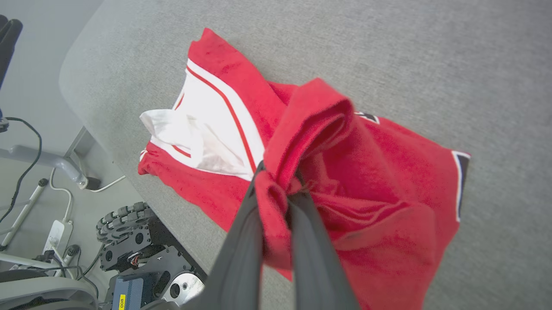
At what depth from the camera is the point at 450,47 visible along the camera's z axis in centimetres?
16.6

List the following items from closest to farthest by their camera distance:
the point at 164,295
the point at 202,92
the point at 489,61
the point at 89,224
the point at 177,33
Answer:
the point at 489,61, the point at 202,92, the point at 177,33, the point at 164,295, the point at 89,224

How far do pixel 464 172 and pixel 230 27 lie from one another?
281mm

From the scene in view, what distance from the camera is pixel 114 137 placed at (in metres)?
0.308

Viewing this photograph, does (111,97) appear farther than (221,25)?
Yes

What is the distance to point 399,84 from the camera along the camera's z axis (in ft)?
0.562

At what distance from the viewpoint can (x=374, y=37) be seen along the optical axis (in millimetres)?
191

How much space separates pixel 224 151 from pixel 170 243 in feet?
1.401

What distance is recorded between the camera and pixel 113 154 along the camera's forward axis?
0.302 meters

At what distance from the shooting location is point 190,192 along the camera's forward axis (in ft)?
0.719

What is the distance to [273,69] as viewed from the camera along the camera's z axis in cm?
21.9

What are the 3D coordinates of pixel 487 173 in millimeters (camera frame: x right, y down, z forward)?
(145, 15, 136)

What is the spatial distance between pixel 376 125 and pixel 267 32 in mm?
166

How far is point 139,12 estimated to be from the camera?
36.8 centimetres

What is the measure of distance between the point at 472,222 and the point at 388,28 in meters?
0.172

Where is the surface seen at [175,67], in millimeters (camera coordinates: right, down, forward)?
(-133, -113, 281)

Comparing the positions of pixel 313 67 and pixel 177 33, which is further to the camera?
pixel 177 33
